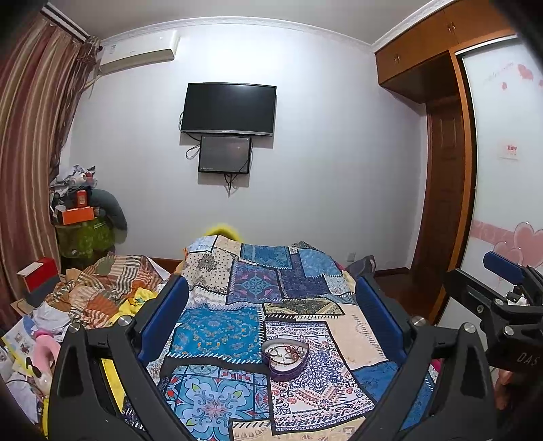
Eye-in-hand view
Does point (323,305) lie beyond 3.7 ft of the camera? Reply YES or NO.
NO
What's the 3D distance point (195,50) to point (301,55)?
3.2 ft
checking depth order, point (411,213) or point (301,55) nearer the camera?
point (301,55)
